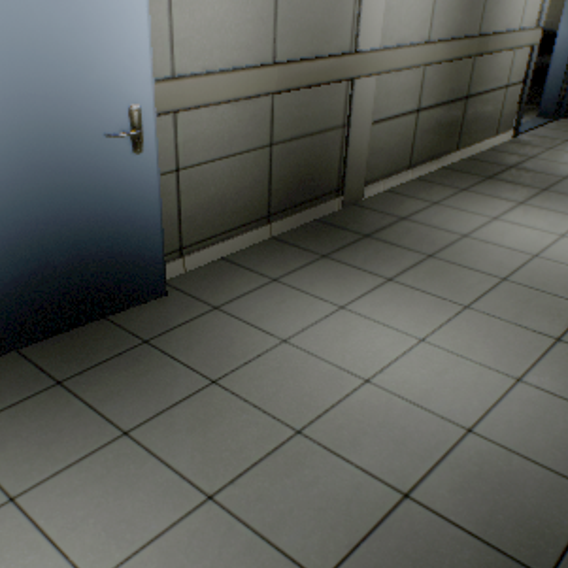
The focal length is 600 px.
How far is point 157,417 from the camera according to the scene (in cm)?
249

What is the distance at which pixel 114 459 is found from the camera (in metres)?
2.25

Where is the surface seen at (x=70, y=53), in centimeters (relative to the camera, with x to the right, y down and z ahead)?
(-92, -97, 258)

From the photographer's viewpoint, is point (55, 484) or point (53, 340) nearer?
point (55, 484)

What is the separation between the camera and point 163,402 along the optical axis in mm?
2582

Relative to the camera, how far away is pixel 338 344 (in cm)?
309

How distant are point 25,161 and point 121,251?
0.69 m

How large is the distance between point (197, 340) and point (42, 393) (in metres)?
0.80

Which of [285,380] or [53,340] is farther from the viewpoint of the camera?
[53,340]

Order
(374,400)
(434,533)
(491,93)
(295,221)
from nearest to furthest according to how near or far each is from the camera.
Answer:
(434,533)
(374,400)
(295,221)
(491,93)

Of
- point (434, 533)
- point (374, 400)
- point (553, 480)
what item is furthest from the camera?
point (374, 400)

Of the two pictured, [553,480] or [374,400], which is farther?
[374,400]

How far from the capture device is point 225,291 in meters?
3.56

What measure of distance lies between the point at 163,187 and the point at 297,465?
6.09 ft

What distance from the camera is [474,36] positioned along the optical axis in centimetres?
566

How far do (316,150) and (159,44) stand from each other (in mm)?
1593

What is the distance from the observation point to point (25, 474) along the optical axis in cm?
215

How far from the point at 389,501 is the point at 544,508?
542 mm

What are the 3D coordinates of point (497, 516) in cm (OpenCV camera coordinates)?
(73, 82, 212)

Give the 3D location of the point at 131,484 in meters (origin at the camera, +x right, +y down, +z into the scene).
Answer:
(-0.57, 0.74, 2.14)

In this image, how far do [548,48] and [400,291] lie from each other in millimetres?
6034

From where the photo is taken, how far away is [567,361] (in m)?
3.04

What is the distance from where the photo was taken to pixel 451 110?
5908mm
